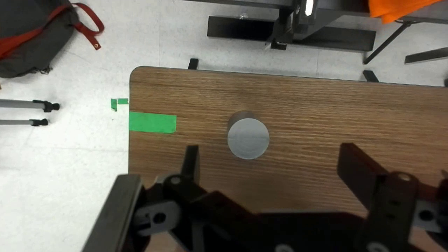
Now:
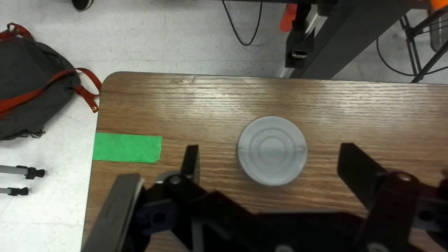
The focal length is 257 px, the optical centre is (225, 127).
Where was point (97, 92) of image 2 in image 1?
[97, 29]
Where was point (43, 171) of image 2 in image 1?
[58, 105]
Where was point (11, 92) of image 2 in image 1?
[13, 30]
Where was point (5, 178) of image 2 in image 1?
[25, 111]
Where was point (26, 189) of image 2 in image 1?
[45, 120]
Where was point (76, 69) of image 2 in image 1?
[72, 4]
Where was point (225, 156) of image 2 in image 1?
[220, 130]
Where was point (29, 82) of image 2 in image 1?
[29, 18]
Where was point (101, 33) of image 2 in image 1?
out of view
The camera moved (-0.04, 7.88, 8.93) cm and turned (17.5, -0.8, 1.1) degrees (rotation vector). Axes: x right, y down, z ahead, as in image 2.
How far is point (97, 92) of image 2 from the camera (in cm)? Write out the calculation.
In image 1: (97, 29)
Lens distortion: small
Corrected for the turn = (97, 29) rotated by (-17.5, 0.8, -1.1) degrees = (108, 114)
Disparity in y = 114 − 92 = 22 px
Pixels from centre = 114 − 127 = -13 px
Depth = (focal length × move down − pixels from centre × move ahead) ÷ disparity = (257 × 7.88 − (-13) × 8.93) ÷ 22 = (2025.16 − (-116.09)) ÷ 22 = 2141.25 ÷ 22 = 97.3 cm
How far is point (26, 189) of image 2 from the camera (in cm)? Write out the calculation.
In image 1: (45, 120)
Lens distortion: small
Corrected for the turn = (45, 120) rotated by (-17.5, 0.8, -1.1) degrees = (44, 204)
Disparity in x = 44 − 26 = 18 px
Pixels from centre = 44 − 225 = -181 px
Depth = (focal length × move right − pixels from centre × move ahead) ÷ disparity = (257 × (-0.04) − (-181) × 8.93) ÷ 18 = (-10.28 − (-1616.33)) ÷ 18 = 1606.05 ÷ 18 = 89.2 cm
